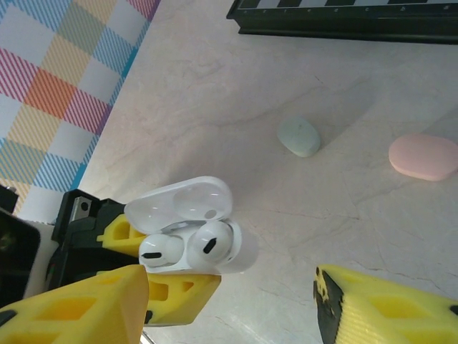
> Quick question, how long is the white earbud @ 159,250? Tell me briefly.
Around 2.1 centimeters long.
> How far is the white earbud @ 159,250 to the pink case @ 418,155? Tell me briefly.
Best guess: 26.6 centimeters.
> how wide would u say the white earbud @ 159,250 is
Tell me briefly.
That'd be about 1.4 centimeters.
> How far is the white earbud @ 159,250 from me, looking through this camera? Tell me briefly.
I'd estimate 13.2 centimeters.
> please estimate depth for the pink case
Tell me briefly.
I'd estimate 27.2 centimeters.
